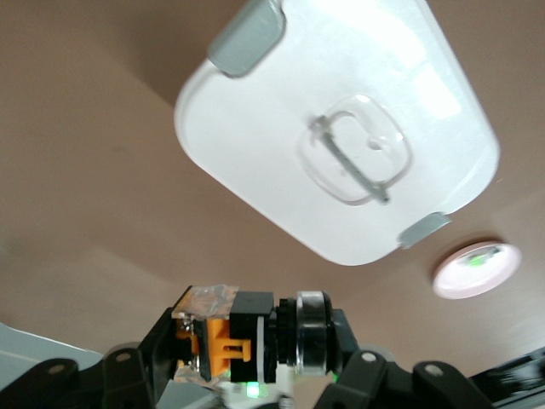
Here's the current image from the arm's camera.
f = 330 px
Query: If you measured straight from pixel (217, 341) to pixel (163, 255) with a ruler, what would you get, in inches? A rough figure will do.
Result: approximately 20in
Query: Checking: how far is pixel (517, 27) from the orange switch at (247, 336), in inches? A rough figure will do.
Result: approximately 21in
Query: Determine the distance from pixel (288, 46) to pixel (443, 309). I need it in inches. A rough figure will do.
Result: approximately 33in
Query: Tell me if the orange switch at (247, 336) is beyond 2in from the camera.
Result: yes
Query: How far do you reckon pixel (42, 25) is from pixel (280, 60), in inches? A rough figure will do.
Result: approximately 11in
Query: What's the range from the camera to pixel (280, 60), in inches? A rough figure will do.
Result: approximately 10in
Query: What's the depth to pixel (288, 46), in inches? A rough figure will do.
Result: approximately 10in
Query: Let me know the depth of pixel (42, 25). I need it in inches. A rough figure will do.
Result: approximately 14in
